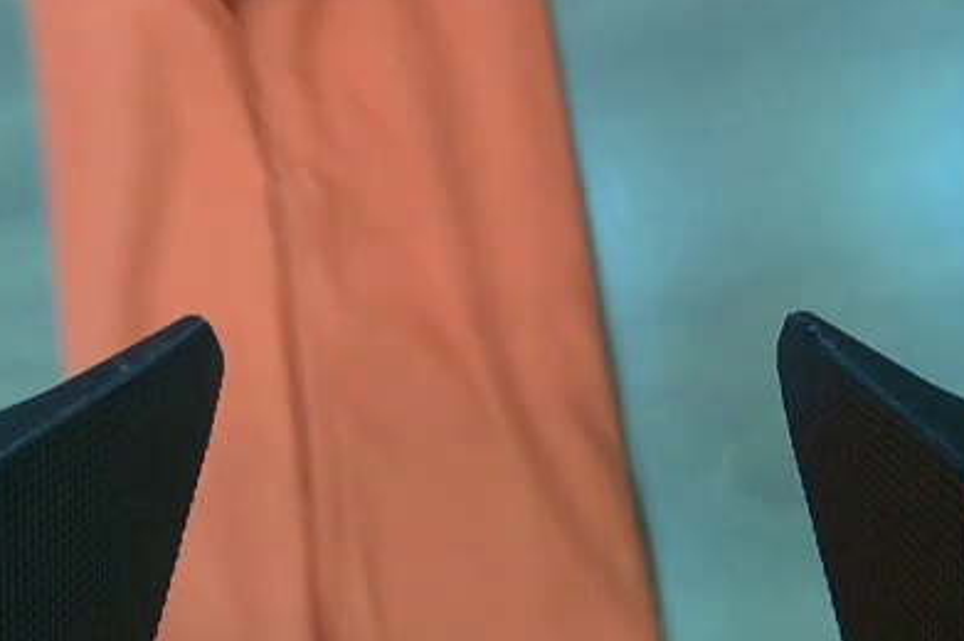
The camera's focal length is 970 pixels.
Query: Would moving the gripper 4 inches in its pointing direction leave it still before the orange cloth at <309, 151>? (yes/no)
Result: Yes.
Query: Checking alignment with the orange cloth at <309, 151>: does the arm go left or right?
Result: left
